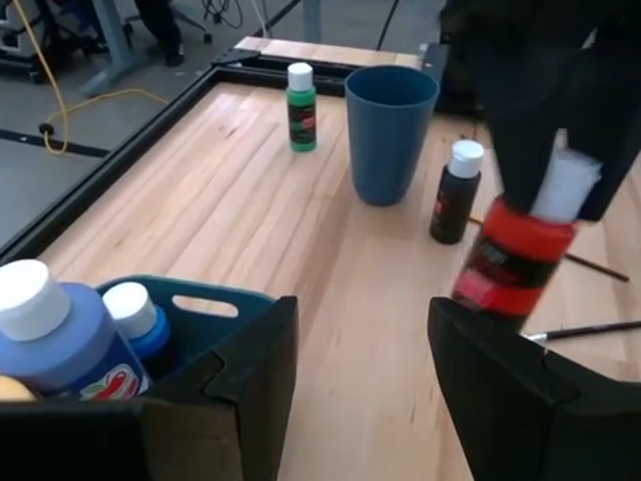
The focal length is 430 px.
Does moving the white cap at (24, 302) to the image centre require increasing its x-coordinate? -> yes
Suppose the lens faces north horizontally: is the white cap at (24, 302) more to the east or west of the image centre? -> west
